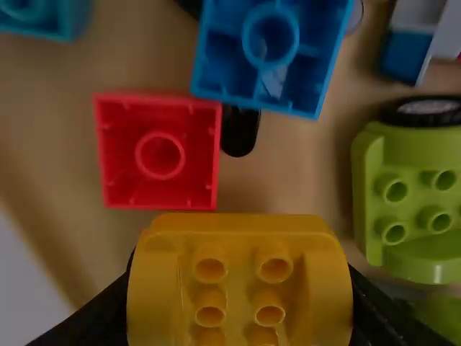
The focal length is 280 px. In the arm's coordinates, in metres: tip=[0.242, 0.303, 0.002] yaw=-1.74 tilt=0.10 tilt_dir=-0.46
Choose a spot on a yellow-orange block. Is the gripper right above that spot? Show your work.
Yellow-orange block: pixel (218, 279)
Where the gripper would land: (238, 277)
Error right in the image: about -0.005 m
Error up in the image: about 0.015 m
Image right, in the arm's axes = (cos(yaw), sin(yaw)) = (cos(-1.74), sin(-1.74)) = (-0.168, -0.986)
Image up, in the arm's axes = (-sin(yaw), cos(yaw)) = (0.986, -0.168)
Move = error right * image right + error up * image up = -0.005 * (-0.168, -0.986) + 0.015 * (0.986, -0.168) = (0.016, 0.002) m
Goal = tip + move = (0.242, 0.303) + (0.016, 0.002) = (0.258, 0.305) m
Length of the move = sqrt(0.016^2 + 0.002^2) = 0.016 m
Lined up (within 0.02 m)? 0.016 < 0.02, so yes
